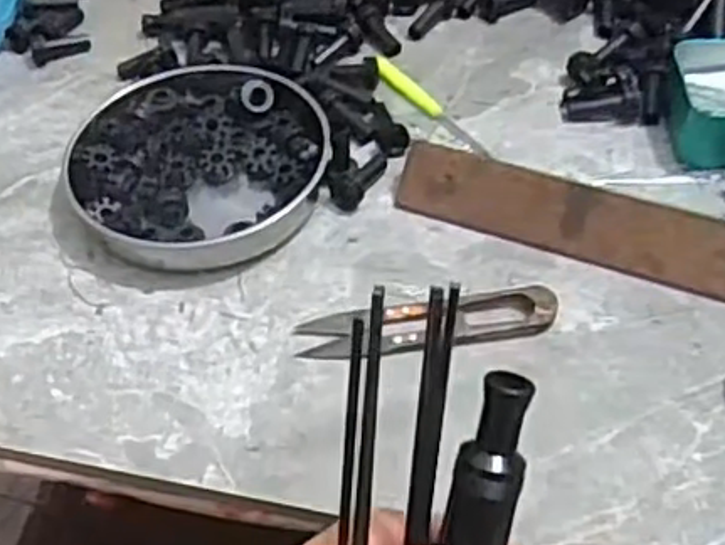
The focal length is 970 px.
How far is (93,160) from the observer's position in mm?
515

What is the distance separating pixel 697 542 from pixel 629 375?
7.9cm

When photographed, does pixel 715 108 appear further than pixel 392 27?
No

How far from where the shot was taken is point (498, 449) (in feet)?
0.859

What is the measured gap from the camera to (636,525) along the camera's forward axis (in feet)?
1.304

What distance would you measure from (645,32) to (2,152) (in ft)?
1.300

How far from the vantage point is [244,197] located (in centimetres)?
53.5

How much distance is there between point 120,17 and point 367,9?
168 mm

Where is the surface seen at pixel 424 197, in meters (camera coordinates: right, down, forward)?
(0.032, -0.040, 0.514)

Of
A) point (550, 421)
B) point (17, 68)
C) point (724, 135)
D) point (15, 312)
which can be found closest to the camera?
point (550, 421)

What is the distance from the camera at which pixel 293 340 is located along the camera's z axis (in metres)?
0.457

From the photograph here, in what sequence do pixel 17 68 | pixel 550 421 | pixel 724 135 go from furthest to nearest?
pixel 17 68 → pixel 724 135 → pixel 550 421

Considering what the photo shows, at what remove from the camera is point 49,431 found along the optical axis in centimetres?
42.3

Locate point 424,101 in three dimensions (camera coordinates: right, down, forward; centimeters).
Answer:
(3.6, -10.1, 57.0)

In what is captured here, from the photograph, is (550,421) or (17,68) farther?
(17,68)

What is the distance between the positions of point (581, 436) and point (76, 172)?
287mm

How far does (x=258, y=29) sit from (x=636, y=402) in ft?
1.081

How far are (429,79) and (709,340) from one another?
23.3 cm

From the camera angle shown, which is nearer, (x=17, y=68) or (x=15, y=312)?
(x=15, y=312)

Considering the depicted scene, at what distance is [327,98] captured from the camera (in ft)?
1.838

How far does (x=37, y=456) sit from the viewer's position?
41.4 cm

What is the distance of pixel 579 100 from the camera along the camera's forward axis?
567 mm

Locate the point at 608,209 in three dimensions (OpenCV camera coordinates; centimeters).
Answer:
(11.9, -3.2, 48.4)
